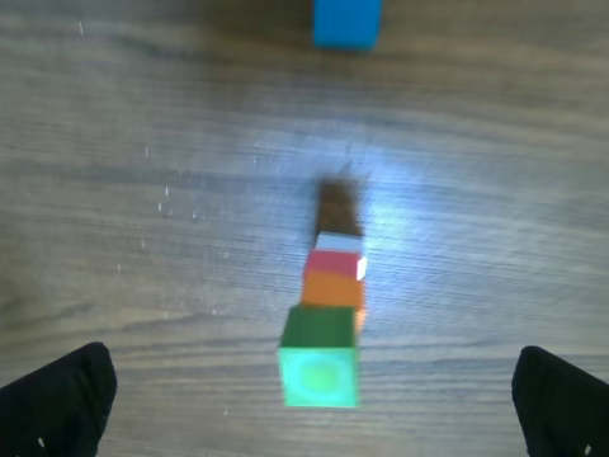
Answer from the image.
1. how far between point [449, 325] and point [269, 267]
Use cm. Leave out the unit.
11.4
2. How far away from the viewer does the small blue cube at [347, 20] sit? Use cm. Leave out the unit.
17.2
3. From this vantage point, how far off is point [119, 245]? Use cm. Leave out the unit.
25.3
